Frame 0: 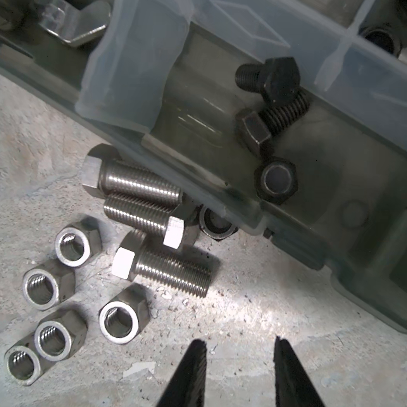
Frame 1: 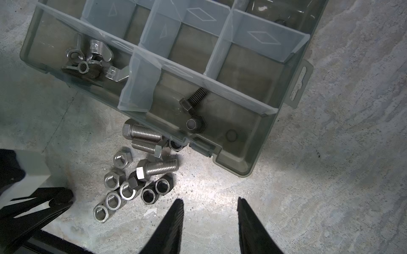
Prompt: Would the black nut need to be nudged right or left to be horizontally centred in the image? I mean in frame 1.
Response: right

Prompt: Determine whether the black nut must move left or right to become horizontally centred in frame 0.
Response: left

